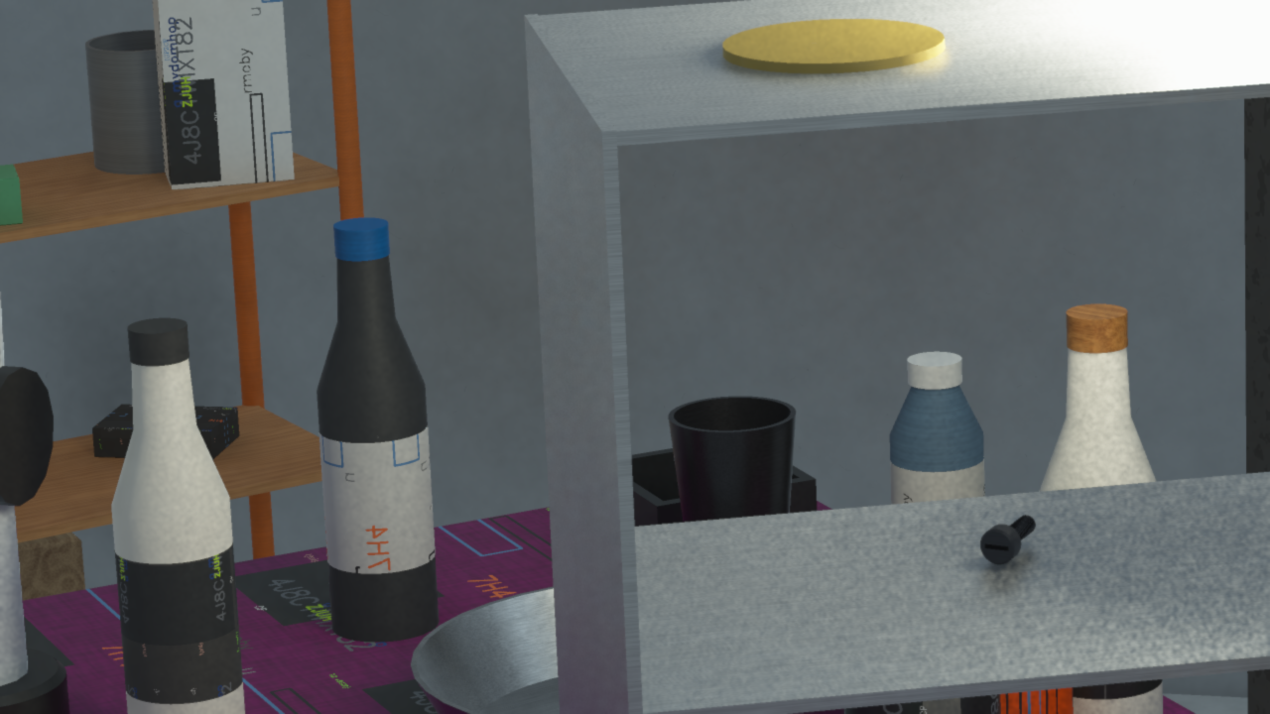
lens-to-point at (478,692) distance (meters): 2.29
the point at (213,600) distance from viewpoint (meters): 2.20
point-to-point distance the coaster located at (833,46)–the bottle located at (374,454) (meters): 0.76
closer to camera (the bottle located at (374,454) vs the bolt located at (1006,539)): bolt
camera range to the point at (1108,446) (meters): 2.13
